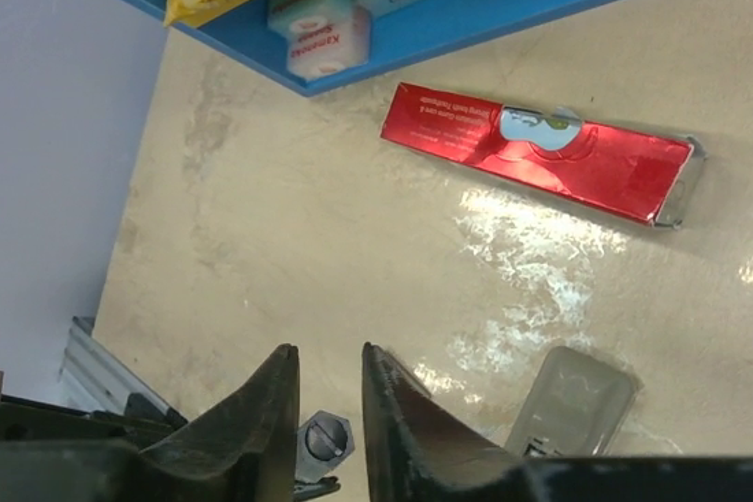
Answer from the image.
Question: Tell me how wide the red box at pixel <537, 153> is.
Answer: 0.042 metres.

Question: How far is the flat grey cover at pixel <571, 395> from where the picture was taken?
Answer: 0.298 metres.

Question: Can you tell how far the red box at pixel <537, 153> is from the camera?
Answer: 0.299 metres.

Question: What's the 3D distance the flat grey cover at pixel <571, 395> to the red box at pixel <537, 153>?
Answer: 0.136 metres.

